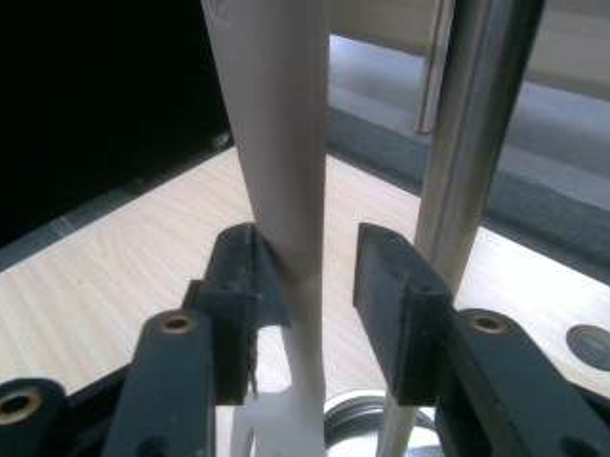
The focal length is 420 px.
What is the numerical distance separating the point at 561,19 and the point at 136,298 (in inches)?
63.31

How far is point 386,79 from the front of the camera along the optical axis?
233.3 cm

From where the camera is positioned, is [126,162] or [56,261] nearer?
[56,261]

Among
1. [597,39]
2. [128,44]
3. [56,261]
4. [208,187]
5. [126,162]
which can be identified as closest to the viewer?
[56,261]

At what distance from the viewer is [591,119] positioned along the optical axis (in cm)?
206.7

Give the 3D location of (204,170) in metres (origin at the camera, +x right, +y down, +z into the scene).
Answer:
(-0.159, -0.092, 0.644)

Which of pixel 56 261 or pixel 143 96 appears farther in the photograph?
pixel 143 96

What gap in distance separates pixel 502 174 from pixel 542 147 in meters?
0.290

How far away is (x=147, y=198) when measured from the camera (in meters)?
0.596

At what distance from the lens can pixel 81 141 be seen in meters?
0.737

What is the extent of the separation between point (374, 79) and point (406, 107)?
36.3 centimetres

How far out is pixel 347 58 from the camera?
2.560 metres

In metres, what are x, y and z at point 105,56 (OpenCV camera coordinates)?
(-0.347, -0.301, 0.690)

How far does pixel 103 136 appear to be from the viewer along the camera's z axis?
2.481ft

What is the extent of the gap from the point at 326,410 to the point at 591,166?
1.896 meters

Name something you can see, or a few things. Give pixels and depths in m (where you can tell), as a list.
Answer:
- handle (279,143)
- shiny metal post (467,160): 0.122 m

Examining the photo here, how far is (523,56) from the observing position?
0.342ft

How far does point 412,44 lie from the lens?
1763mm
